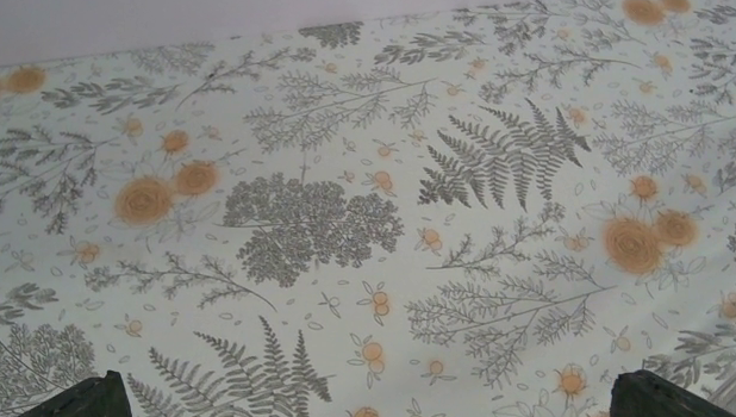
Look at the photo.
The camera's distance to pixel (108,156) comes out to 38.9 centimetres.
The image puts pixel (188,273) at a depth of 35.1 centimetres.
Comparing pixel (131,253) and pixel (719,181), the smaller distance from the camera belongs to pixel (131,253).
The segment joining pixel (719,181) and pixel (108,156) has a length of 48.7 centimetres.
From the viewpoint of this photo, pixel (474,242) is 38.0 centimetres away.
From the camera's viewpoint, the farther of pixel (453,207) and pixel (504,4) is pixel (504,4).
